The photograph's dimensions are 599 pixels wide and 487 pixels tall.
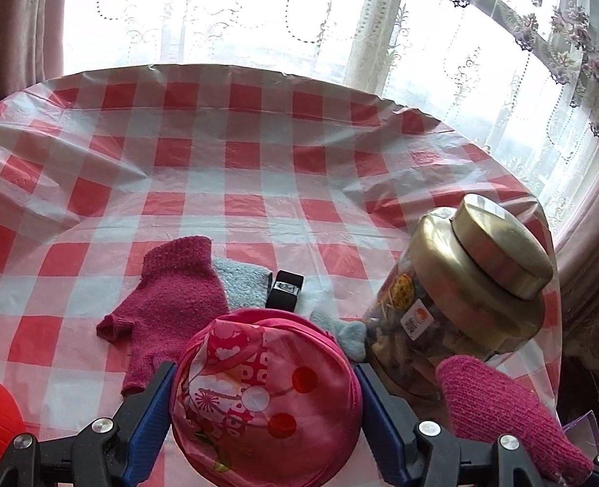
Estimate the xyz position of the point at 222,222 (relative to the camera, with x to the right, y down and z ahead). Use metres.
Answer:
(-0.098, -0.029, 0.379)

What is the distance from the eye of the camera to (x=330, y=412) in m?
0.09

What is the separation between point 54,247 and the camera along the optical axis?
27.8cm

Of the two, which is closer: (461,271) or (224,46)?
(461,271)

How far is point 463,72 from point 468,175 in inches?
14.95

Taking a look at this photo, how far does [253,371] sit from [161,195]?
0.37 metres

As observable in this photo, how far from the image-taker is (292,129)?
50.5 centimetres

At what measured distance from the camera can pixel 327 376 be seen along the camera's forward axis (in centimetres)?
9.4

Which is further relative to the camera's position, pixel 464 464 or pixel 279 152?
pixel 279 152

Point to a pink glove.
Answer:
[168,306]

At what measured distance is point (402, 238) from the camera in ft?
1.46

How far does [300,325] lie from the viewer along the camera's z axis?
10.4 centimetres

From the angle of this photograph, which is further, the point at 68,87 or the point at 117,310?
the point at 68,87

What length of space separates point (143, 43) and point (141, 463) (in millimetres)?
663

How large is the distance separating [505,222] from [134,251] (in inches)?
14.37

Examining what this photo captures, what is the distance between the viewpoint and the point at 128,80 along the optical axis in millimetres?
411

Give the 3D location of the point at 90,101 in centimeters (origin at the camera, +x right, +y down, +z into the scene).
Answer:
(-34.7, -26.6, 39.0)

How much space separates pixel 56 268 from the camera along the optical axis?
25.7 centimetres
